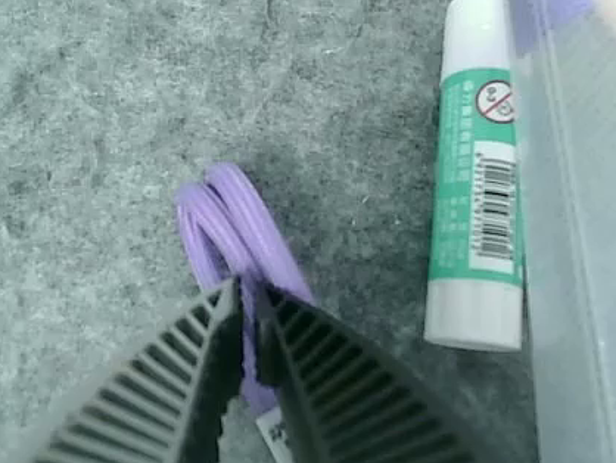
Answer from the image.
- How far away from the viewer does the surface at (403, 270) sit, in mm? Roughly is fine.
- Approximately 157 millimetres.
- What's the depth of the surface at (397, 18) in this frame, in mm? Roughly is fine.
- I'd say 171 millimetres.
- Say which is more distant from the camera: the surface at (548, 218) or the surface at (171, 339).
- The farther one is the surface at (548, 218).
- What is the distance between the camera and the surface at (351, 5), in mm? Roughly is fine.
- Around 172 millimetres.
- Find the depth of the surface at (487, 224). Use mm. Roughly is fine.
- Roughly 152 millimetres.
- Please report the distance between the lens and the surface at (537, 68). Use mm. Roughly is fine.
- Maybe 167 millimetres.
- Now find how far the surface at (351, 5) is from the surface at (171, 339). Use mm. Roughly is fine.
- That's roughly 104 millimetres.
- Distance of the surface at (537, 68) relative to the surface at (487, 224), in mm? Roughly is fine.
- Roughly 46 millimetres in a straight line.
